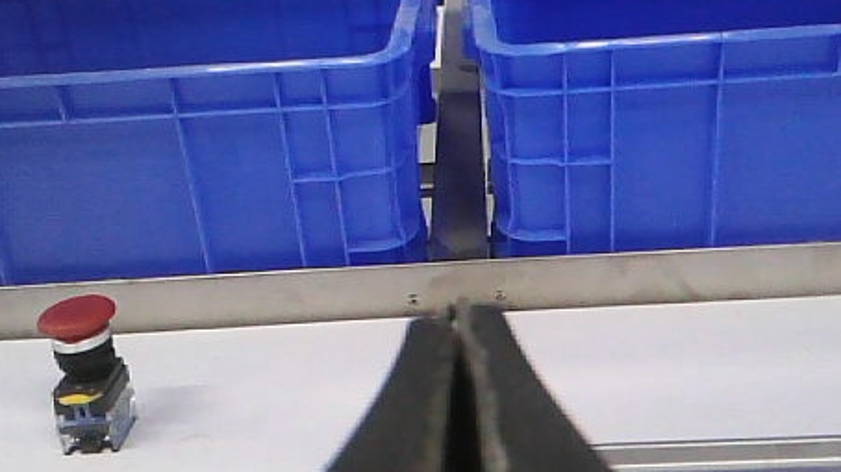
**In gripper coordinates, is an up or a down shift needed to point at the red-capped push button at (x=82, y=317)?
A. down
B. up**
A. down

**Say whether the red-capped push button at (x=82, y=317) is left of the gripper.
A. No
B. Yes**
B. Yes

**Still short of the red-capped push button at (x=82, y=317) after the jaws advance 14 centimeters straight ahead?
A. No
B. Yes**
B. Yes

